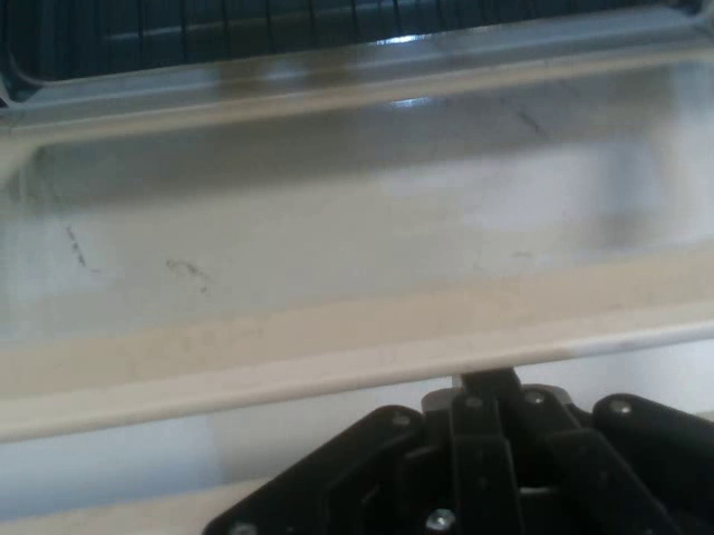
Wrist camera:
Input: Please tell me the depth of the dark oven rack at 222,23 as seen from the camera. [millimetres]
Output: Around 383 mm
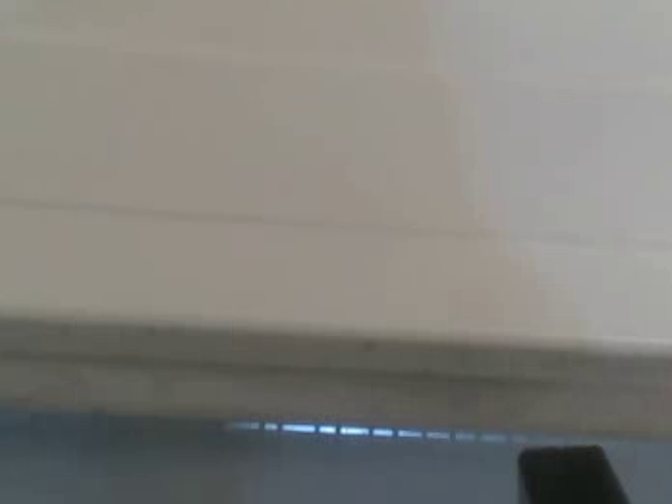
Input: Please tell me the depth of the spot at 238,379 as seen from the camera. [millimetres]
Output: Around 183 mm
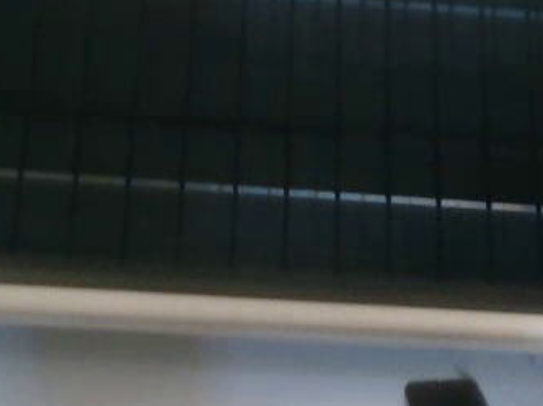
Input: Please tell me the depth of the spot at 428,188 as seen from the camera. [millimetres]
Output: Around 462 mm
